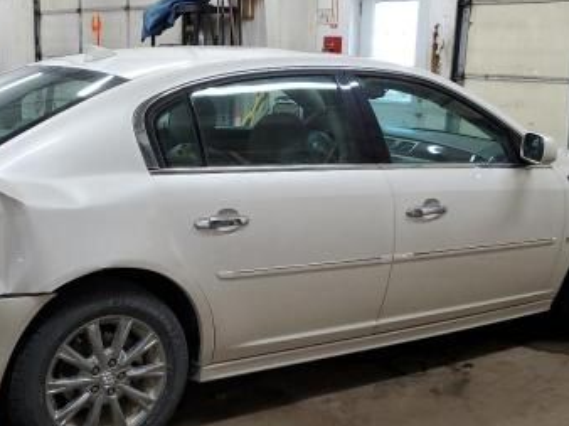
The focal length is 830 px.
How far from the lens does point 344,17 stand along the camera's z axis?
29.4 ft

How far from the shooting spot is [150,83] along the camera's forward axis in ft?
9.81

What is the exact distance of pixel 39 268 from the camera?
8.28 feet

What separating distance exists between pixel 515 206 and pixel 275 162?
1279 mm

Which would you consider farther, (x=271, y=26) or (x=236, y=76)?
(x=271, y=26)

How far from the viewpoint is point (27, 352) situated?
8.48 feet

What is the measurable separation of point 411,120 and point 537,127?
423cm

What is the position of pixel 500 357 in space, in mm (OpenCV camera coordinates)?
(1066, 722, 4226)

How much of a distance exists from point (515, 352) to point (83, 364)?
95.7 inches

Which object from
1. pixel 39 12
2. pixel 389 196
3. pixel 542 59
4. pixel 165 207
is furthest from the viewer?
pixel 39 12

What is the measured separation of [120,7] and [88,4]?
34.5 inches

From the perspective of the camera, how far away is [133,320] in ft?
9.26

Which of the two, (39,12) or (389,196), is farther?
(39,12)

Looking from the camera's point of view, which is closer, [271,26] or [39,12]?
[271,26]

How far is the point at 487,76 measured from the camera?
7947 millimetres

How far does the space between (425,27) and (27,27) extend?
7836 millimetres

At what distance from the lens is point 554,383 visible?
12.9 ft

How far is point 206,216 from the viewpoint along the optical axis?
9.58ft

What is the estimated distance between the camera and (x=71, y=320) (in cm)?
265

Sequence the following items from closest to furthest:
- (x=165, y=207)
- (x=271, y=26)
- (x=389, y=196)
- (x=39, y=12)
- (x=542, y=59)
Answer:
(x=165, y=207) → (x=389, y=196) → (x=542, y=59) → (x=271, y=26) → (x=39, y=12)

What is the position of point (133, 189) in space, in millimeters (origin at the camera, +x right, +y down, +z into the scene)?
(-508, -80, 2782)

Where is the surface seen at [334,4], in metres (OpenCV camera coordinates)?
(0.51, -2.19, 9.03)

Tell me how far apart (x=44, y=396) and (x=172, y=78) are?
1.22m
